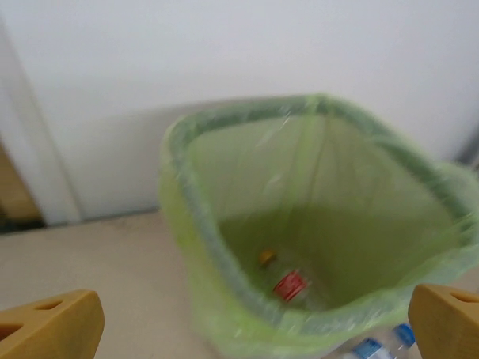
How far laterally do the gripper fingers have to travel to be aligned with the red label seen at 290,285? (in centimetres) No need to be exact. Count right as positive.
6
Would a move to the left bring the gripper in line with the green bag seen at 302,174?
No.
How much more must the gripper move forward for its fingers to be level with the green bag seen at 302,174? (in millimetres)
344
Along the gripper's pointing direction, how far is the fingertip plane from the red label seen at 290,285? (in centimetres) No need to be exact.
29
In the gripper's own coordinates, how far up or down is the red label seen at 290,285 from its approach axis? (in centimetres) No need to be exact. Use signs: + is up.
-27
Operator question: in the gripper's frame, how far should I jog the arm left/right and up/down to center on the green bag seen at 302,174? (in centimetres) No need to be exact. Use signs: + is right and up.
7, -11
